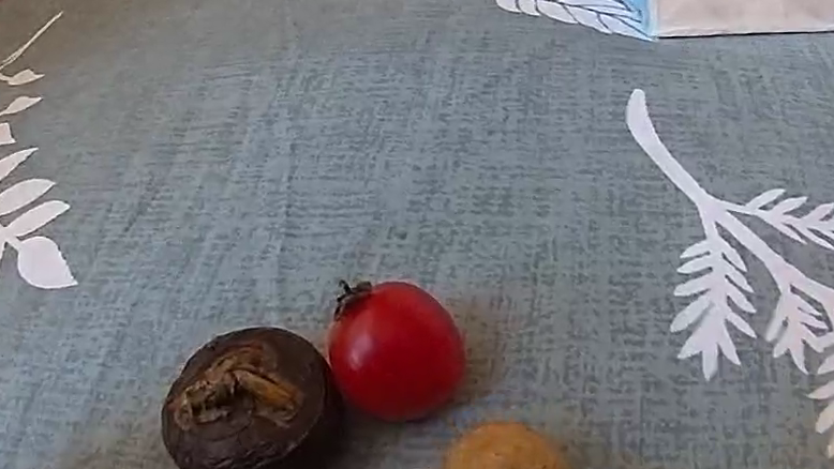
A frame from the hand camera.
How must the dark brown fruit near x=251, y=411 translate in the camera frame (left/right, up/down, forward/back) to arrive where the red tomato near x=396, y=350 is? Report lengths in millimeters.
right by 28; up by 12; forward by 8
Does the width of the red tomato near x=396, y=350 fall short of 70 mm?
Yes.
